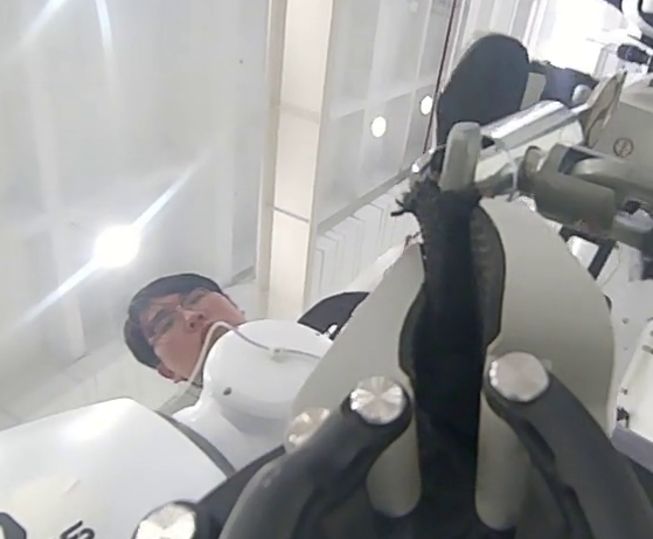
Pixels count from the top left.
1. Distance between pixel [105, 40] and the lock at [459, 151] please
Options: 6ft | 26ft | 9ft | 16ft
16ft
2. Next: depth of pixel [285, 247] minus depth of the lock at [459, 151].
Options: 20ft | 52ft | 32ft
20ft
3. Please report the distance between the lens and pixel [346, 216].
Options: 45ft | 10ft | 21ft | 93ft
21ft
